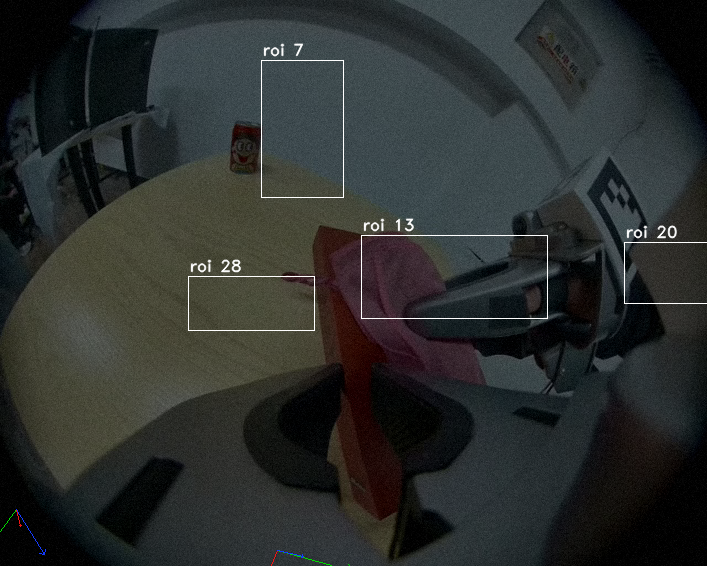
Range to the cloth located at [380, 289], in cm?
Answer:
11.4 cm
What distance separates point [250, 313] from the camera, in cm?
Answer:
12.4 cm
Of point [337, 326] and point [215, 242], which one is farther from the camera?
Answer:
point [215, 242]
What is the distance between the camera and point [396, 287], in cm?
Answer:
11.3 cm
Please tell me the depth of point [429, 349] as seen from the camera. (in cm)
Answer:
10.1 cm
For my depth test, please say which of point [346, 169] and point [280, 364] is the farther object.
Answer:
point [346, 169]
